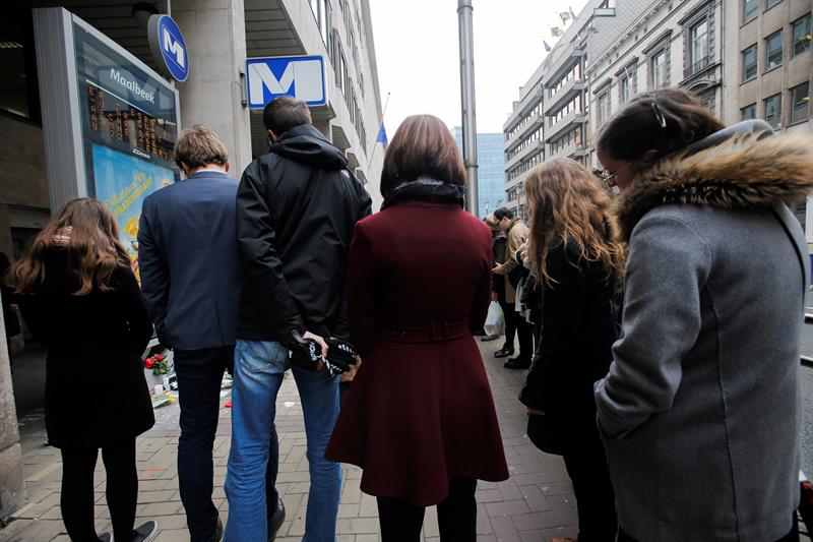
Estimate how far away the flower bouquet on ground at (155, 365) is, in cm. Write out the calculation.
Edges: (144, 367), (170, 367)
Real size ~ 27.4 cm
Apparent size = 170 - 144 = 26 px
Focal length ~ 480 px
Distance from the camera = focal length * real size / apparent size = 480 * 27.4 / 26 = 505.8 cm
